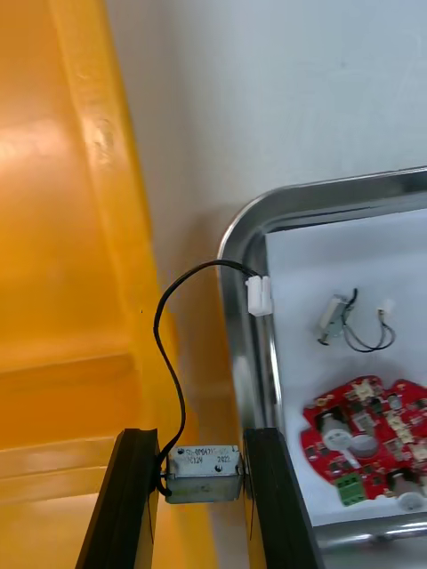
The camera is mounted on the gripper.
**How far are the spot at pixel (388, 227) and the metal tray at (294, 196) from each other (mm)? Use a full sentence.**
Measured point to point, the spot at pixel (388, 227) and the metal tray at (294, 196) are 67 millimeters apart.

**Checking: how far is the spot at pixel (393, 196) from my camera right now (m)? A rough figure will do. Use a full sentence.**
The spot at pixel (393, 196) lies at roughly 0.16 meters from the camera.

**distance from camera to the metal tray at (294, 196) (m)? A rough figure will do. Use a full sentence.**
The metal tray at (294, 196) is at a depth of 0.16 meters.

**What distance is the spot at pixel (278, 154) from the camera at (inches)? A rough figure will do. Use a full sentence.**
Measured from the camera, the spot at pixel (278, 154) is 7 inches away.

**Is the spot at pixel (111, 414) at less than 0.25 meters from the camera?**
yes

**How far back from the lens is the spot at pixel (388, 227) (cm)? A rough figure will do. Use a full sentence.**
The spot at pixel (388, 227) is at a depth of 19 centimeters.

